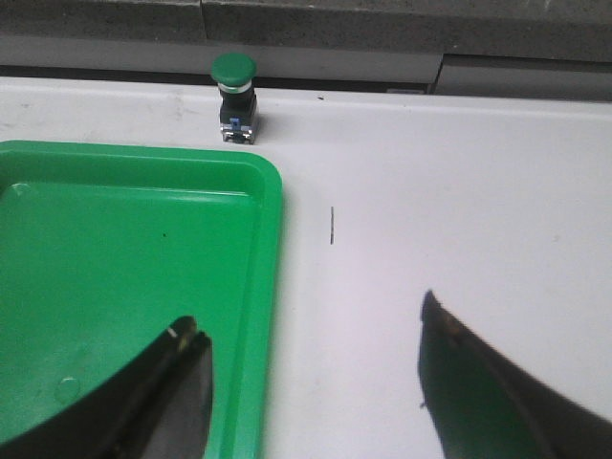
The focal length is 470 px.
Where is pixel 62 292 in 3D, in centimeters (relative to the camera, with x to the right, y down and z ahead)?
(-17.8, 5.4, 35.1)

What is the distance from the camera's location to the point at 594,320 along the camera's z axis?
0.350 meters

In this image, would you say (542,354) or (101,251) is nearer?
(542,354)

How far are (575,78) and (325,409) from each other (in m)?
0.399

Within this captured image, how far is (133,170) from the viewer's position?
0.396 metres

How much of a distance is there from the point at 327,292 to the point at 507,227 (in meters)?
0.164

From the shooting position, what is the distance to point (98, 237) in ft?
1.240

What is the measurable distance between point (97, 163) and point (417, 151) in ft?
0.927

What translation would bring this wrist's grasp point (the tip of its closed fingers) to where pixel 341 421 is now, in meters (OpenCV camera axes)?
(0.022, 0.099, 0.190)

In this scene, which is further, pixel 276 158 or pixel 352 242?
pixel 276 158

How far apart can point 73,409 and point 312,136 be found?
39.4cm

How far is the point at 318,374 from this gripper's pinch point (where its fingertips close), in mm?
220

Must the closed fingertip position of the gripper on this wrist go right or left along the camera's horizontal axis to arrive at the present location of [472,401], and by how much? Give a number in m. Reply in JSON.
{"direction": "right", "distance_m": 0.027}

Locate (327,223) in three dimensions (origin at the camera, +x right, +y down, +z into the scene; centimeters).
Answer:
(2.0, 0.4, 39.4)

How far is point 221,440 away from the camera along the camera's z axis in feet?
0.967

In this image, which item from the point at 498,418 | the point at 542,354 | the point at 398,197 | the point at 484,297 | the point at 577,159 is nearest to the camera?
the point at 498,418

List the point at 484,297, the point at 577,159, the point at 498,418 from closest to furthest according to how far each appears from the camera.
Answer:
the point at 498,418 < the point at 484,297 < the point at 577,159

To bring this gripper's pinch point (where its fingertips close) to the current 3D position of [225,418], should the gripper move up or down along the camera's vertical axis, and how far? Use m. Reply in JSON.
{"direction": "down", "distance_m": 0.095}

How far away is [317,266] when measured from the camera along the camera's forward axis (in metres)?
0.371

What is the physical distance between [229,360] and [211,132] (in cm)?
22.2

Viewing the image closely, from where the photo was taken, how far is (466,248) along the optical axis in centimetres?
38.3

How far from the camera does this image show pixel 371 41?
1.405ft

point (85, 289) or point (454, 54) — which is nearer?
point (85, 289)

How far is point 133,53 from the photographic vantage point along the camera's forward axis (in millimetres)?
465

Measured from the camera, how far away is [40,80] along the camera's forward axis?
481 millimetres

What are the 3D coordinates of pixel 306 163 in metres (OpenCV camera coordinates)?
(0.003, -0.051, 0.431)

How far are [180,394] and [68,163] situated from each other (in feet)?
1.161
